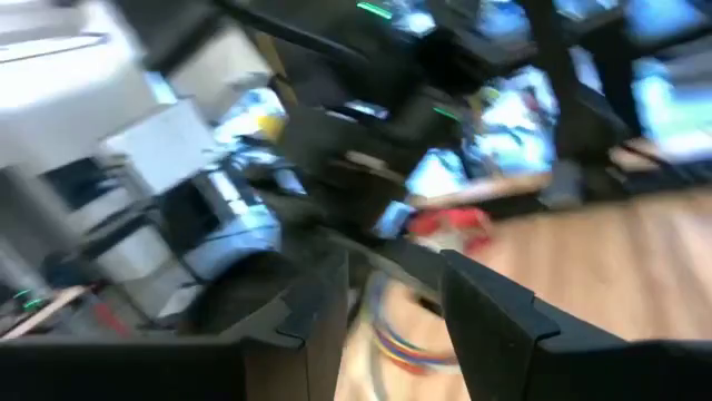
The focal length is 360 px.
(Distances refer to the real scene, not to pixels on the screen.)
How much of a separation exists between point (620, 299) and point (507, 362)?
1.416ft

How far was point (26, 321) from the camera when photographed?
2208 mm

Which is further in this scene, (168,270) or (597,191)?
(168,270)

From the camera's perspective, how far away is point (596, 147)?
1.684 feet

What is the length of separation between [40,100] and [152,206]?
1.728m

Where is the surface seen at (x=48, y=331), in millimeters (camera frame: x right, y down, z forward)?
(-2237, 917, 2561)

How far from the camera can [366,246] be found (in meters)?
0.210

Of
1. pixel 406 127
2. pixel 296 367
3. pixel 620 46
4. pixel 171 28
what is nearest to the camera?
pixel 296 367

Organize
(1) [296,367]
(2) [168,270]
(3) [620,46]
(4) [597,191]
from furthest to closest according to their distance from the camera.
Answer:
1. (2) [168,270]
2. (3) [620,46]
3. (4) [597,191]
4. (1) [296,367]

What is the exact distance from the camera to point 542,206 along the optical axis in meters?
0.600

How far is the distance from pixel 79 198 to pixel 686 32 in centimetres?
336.7

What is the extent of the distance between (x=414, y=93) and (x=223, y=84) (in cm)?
420.1

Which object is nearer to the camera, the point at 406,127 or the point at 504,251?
the point at 406,127

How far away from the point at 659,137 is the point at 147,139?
4.173 metres

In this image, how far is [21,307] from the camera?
2.494m

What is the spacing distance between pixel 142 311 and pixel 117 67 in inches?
103.06

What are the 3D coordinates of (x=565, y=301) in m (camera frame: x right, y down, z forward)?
(0.250, 0.118, 0.431)

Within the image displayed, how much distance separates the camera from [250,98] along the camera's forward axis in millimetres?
3977

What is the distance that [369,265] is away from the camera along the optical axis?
220 millimetres

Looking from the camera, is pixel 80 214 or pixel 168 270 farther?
pixel 168 270

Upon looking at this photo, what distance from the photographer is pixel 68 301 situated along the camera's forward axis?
2275mm

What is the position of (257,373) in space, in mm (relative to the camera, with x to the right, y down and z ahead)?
(-11, 18, 37)

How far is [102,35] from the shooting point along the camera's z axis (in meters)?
3.756
